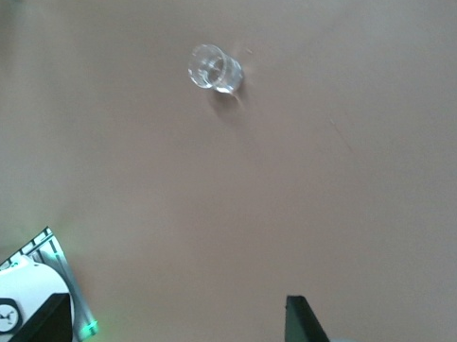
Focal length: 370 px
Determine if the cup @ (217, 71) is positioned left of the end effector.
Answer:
No
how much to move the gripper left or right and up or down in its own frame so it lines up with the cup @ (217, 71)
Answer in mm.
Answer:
The gripper should go 28 mm to the right and 149 mm up.
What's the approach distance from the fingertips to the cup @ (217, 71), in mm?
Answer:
320 mm along the approach axis.
